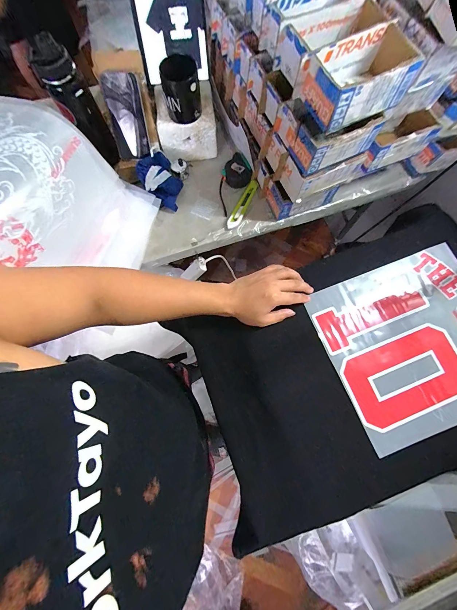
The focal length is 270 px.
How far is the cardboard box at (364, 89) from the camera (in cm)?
46.1
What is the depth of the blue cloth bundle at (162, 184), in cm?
69.8
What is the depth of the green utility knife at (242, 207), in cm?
71.7
